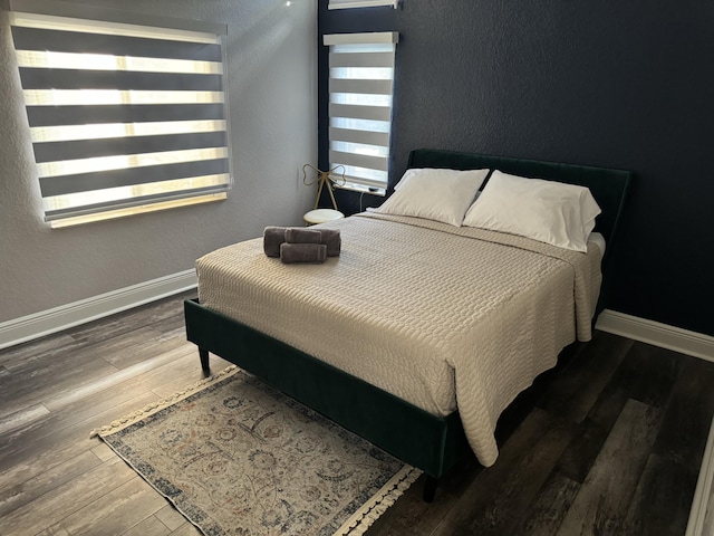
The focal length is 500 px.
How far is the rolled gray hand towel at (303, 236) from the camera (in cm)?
242.8
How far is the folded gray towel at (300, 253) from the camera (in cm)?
236.9
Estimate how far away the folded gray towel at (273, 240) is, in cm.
244.1
